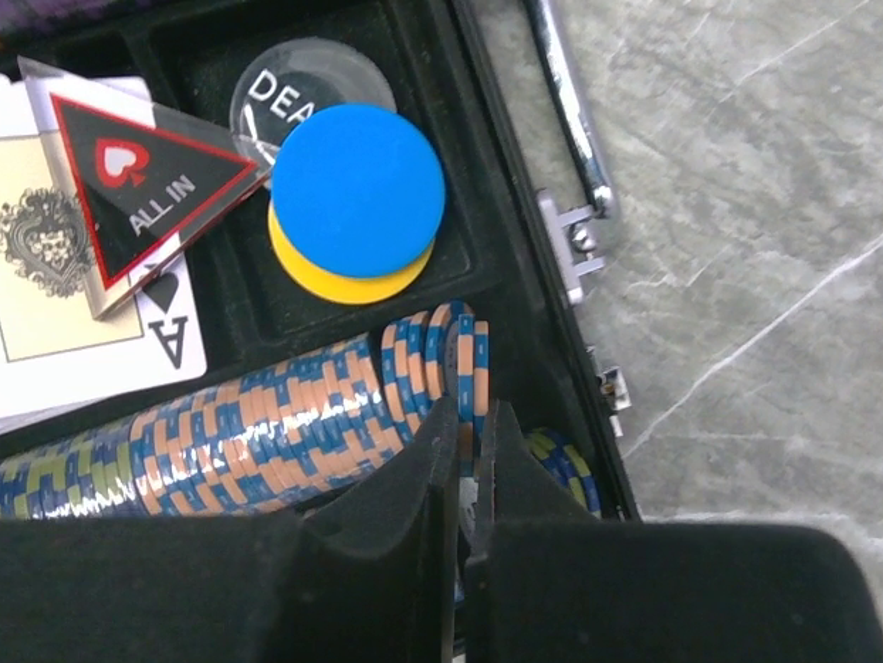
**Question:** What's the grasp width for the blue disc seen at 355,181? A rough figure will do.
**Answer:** 2 inches.

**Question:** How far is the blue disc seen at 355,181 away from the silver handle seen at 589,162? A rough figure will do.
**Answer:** 3 inches.

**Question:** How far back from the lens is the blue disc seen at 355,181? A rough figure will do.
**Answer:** 7 inches.

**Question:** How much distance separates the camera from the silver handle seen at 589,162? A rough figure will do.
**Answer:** 8 inches.

